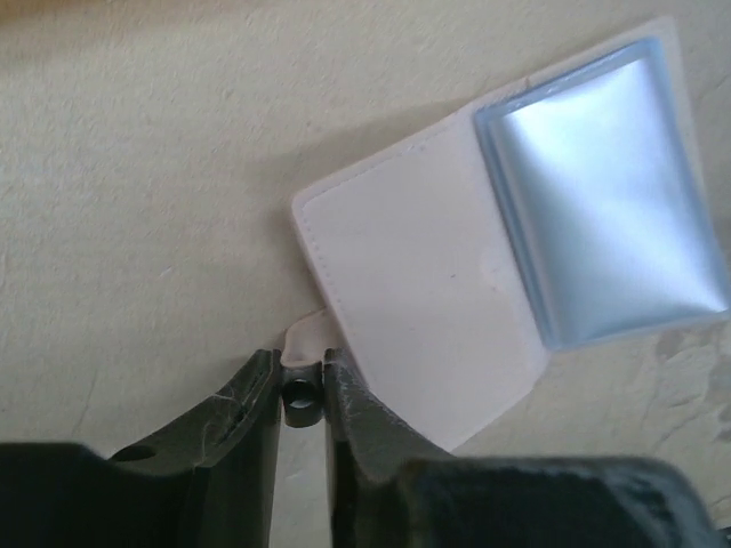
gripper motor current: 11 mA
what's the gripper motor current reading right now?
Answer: the gripper motor current is 11 mA.
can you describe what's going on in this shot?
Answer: a dark gripper is reaching in from the bottom, with its two fingers around a small pale tab. the tab seems to belong to a flat pinkish item with a shiny blue-edged panel, lying on a beige, slightly worn surface.
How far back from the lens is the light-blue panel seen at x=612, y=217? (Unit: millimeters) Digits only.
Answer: 178
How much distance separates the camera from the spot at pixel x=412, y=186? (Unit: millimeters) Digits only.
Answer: 163
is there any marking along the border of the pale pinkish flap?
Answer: yeah, there's a line of small stitch-like marks running along its edge.
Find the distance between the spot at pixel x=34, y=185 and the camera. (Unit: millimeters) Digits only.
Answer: 129
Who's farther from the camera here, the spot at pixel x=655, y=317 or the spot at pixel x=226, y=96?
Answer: spot at pixel x=655, y=317
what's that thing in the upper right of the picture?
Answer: it looks like a flat, pale pinkish holder with a shiny, blue-edged clear window, maybe a card or badge holder.
